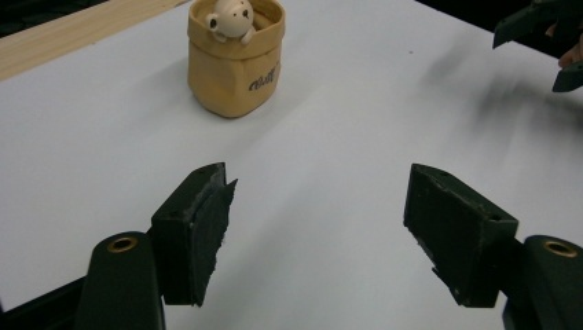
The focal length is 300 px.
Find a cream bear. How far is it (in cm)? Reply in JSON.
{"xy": [230, 22], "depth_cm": 19.2}
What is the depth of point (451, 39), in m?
0.41
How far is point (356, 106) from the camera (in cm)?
30.4
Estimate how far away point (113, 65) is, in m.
0.29
